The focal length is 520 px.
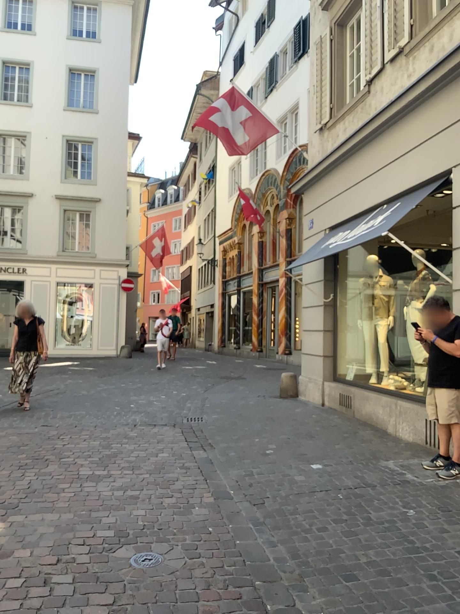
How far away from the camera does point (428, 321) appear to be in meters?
4.61

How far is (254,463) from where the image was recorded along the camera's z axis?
479cm

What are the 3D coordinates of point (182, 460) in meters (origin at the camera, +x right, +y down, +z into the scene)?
(-0.46, 1.45, 4.82)

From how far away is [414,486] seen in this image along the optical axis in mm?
4082

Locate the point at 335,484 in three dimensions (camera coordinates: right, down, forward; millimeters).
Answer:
(844, 1448, 4168)

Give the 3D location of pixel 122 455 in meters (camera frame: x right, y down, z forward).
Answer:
(-1.03, 1.42, 4.88)

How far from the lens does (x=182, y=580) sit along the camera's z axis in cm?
266

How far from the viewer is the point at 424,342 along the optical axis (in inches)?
186

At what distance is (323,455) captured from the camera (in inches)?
196

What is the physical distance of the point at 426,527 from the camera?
334cm

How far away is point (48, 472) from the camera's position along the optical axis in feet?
14.1

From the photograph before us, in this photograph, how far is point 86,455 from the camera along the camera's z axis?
4.83 meters

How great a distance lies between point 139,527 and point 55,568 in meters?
0.65

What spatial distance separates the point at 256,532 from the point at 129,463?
1730 millimetres
